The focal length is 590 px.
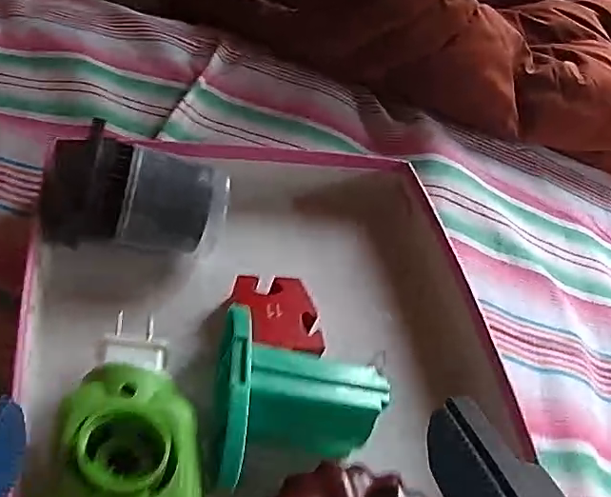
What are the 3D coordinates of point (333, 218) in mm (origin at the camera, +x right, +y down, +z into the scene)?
(15, -16, 313)

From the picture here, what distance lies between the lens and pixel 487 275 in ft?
1.048

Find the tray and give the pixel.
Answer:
(448, 240)

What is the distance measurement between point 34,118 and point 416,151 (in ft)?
0.792

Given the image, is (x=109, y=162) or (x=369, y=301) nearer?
(x=109, y=162)

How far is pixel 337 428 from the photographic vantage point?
201 millimetres

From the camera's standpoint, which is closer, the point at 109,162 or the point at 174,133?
the point at 109,162

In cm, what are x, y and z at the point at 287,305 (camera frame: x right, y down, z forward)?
(-0.7, 2.4, 24.6)

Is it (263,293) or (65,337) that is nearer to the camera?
(65,337)

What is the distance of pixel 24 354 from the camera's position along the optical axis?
0.187 metres

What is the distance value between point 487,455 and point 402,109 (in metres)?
0.346

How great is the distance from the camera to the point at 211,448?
0.191 meters

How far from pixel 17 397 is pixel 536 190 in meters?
0.362

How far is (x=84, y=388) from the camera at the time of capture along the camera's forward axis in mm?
177

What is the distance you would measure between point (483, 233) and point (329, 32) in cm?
17.3

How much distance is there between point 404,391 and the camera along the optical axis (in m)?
0.252

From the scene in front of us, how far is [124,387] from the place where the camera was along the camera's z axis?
0.181 meters

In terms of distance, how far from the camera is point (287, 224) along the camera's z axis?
30.1 cm

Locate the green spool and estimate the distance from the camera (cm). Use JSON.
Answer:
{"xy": [290, 407], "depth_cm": 19.7}
